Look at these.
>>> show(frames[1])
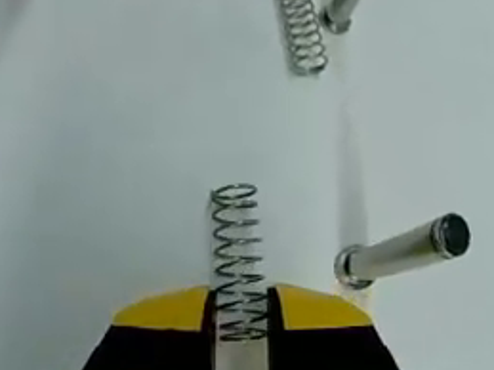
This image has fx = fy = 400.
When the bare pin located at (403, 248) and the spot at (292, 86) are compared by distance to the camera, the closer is the bare pin located at (403, 248).
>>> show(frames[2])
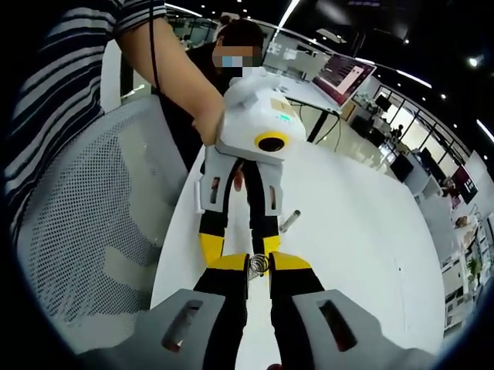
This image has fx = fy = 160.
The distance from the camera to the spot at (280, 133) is 0.121 m.
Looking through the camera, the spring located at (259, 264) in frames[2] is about 0.120 m away.
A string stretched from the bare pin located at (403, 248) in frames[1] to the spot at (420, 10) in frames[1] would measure 0.163 m.
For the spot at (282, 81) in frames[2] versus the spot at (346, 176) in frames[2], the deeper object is the spot at (282, 81) in frames[2].
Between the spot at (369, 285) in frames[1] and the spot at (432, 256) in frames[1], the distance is 0.047 m.
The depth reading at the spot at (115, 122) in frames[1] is 0.145 m.
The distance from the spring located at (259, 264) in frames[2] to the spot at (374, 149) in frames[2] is 4.976 m.
